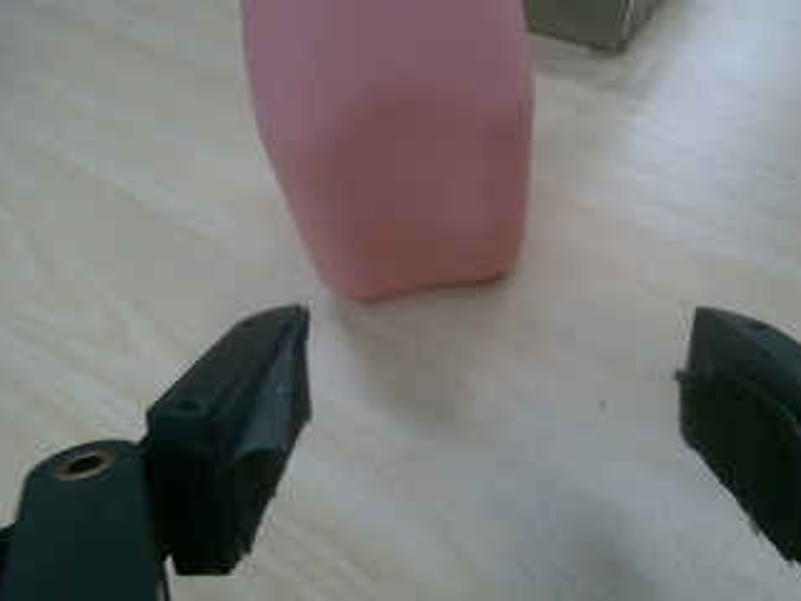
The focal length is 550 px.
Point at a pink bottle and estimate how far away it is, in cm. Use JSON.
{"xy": [391, 81], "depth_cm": 11.4}
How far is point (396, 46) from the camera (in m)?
0.110
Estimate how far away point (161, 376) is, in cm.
17.2
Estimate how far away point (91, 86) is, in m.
0.274
